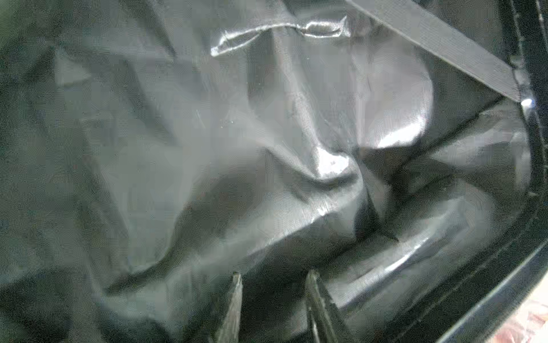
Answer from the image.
- Could you estimate how far the spot at pixel column 340, row 322 is from the camera? (in centimeters) Number only.
= 6.4
- What depth would a depth sensor at the camera report for the spot at pixel column 213, row 315? (in centimeters) Number only.
= 6.7
- How far would I have to move to get from the spot at pixel column 229, row 284 to the spot at pixel column 213, row 315 in a straight line? (in centimeters) Number only.
= 1.6
- Say the depth of the spot at pixel column 231, row 293. (in centimeters) Number only.
= 7.7
- How far back from the lens is the spot at pixel column 229, row 284? (in centimeters) Number only.
= 8.3
